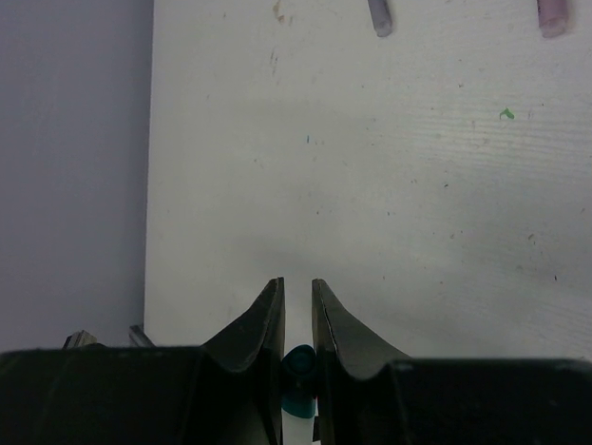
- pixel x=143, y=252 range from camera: 658 millimeters
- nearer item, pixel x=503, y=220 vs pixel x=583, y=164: Pixel x=583, y=164
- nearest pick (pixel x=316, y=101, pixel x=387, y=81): Pixel x=387, y=81
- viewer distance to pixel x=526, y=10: 196 millimeters
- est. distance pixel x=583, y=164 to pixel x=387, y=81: 133 millimeters
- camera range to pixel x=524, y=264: 203 millimeters
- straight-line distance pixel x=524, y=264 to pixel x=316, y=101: 199 millimeters
